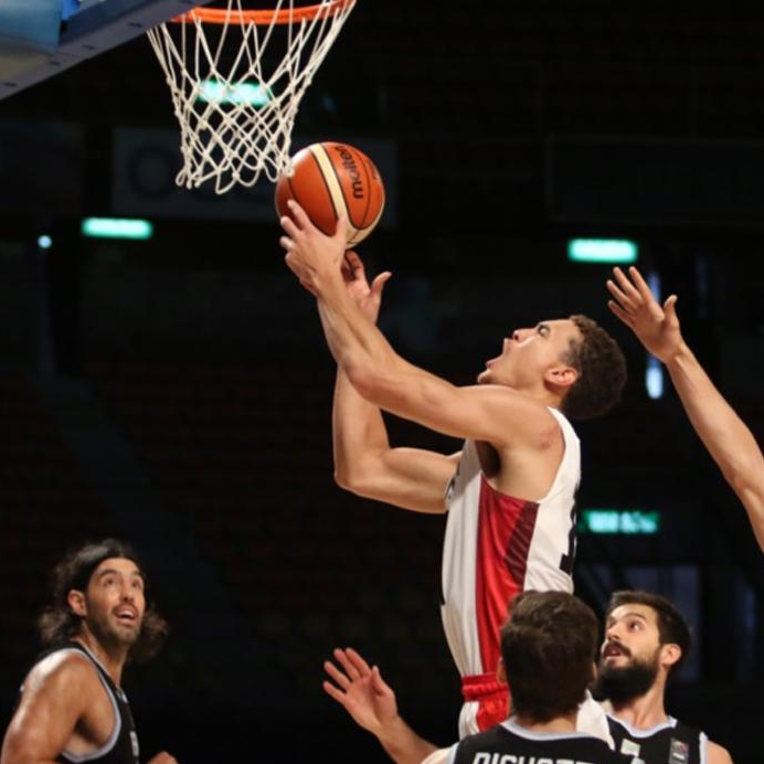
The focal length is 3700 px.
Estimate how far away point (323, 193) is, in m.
9.102
